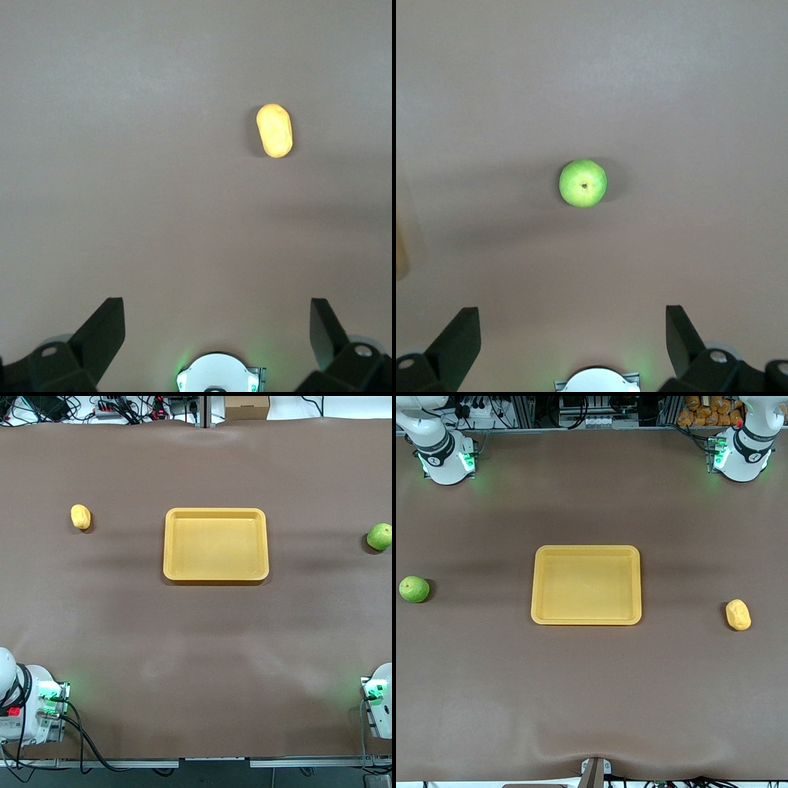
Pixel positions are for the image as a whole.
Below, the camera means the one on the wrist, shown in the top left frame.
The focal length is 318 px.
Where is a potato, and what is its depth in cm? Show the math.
Location: (274, 130)
Opposite edges: (269, 104), (282, 157)
Span in the image = sqrt((282 - 269)^2 + (157 - 104)^2) = 55 px
True span: about 9.4 cm
Distance from the camera = focal length * true span / span in the image = 318 * 9.4 / 55 = 54.3 cm
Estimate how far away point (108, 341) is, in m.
0.134
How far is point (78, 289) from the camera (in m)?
0.694
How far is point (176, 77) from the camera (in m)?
0.567
